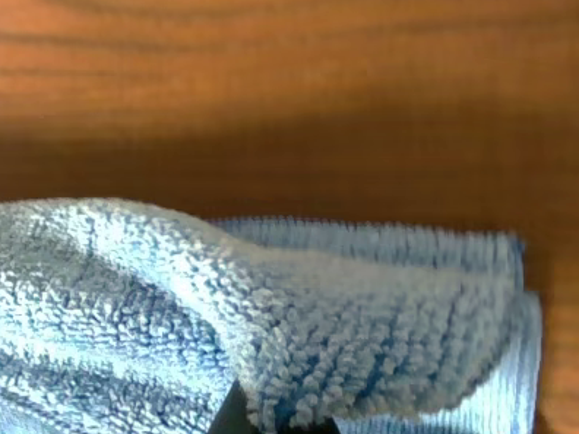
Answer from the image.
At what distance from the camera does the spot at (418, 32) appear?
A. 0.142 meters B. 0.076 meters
A

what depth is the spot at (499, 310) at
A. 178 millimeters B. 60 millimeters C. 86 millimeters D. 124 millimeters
D

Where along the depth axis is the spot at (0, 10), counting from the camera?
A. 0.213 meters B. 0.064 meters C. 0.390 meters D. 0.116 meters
A

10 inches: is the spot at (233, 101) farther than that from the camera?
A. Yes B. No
B

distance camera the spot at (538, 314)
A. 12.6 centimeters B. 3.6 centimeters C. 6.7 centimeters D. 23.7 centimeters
A

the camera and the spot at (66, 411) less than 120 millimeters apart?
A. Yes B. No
B

